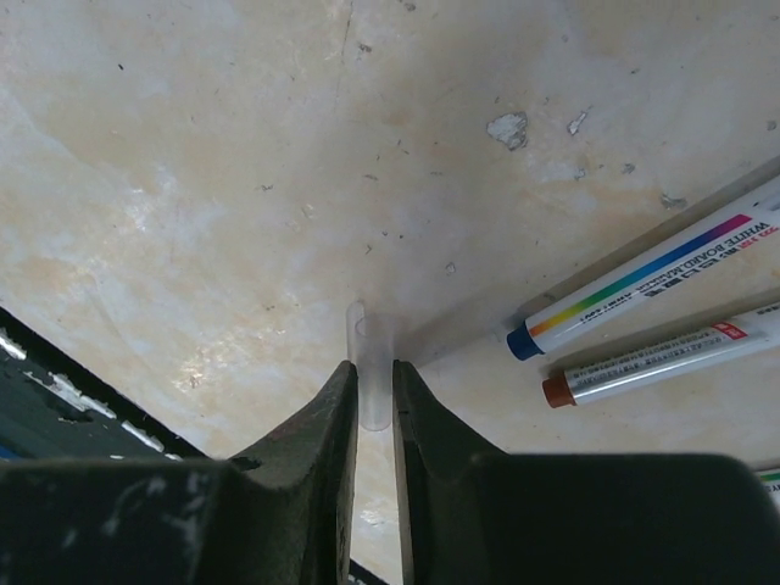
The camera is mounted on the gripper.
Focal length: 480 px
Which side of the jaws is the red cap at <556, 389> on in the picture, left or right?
right
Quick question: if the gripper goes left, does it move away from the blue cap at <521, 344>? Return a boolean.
True
